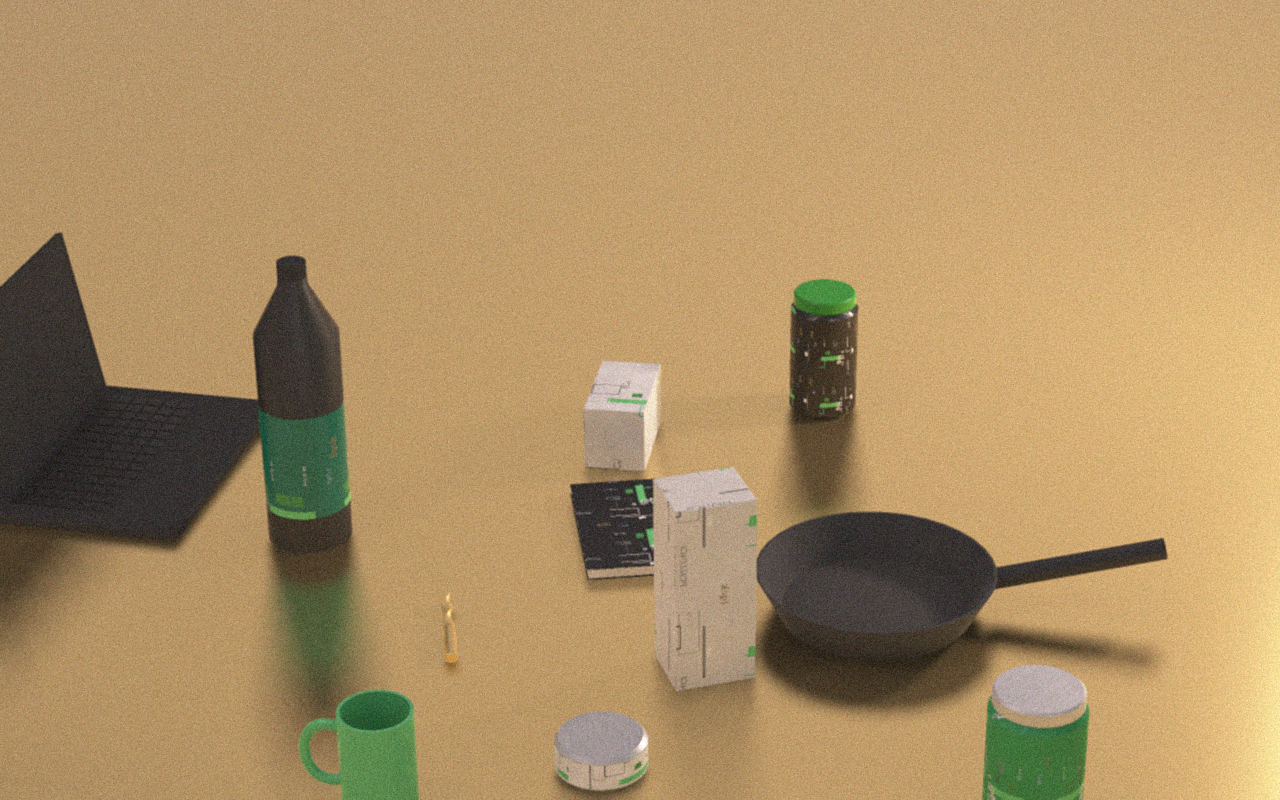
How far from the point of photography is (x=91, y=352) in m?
3.133

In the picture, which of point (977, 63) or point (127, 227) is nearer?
point (127, 227)

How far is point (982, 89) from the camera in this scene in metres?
4.052

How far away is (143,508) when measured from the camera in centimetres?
289.5

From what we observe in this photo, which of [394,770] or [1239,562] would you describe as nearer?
[394,770]

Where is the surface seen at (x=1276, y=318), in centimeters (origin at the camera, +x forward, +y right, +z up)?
(332.2, 77.6, 9.9)

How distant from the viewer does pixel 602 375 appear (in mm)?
3034

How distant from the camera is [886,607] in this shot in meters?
2.713

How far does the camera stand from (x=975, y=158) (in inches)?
149.76

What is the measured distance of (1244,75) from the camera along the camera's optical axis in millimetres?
4095

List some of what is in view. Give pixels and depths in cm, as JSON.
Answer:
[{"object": "jar", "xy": [1036, 735], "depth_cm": 228.3}, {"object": "laptop", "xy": [95, 427], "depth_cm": 306.3}]

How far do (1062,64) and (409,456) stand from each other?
5.083 ft

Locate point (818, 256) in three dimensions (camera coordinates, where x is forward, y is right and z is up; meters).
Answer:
(3.504, 0.229, 0.184)

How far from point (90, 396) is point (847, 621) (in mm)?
967

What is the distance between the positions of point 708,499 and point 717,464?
47.7 centimetres

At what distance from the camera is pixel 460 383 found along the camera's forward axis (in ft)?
10.446

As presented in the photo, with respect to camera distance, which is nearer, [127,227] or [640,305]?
[640,305]

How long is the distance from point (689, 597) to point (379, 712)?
1.042ft
